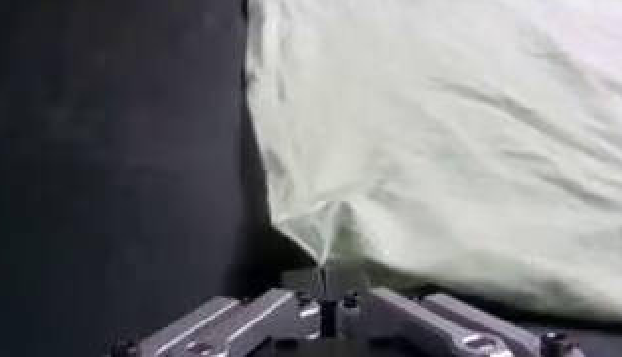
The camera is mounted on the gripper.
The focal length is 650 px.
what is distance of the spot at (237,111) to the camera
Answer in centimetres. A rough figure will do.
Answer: 32
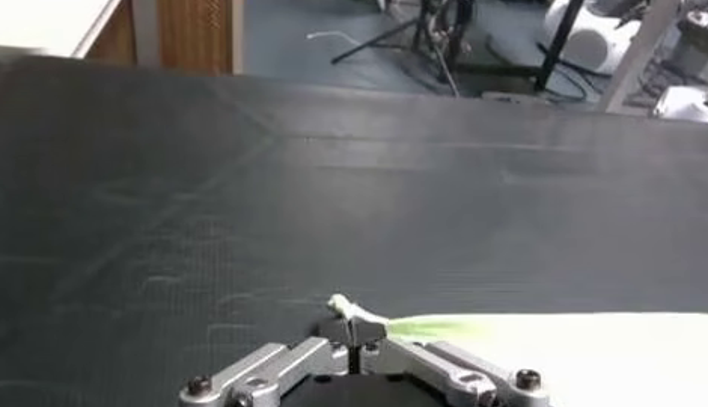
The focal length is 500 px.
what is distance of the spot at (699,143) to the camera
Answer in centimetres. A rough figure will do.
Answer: 43
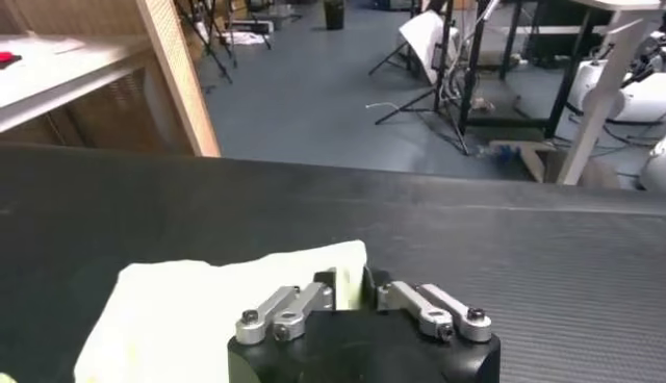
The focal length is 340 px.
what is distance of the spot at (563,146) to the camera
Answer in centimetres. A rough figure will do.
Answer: 183
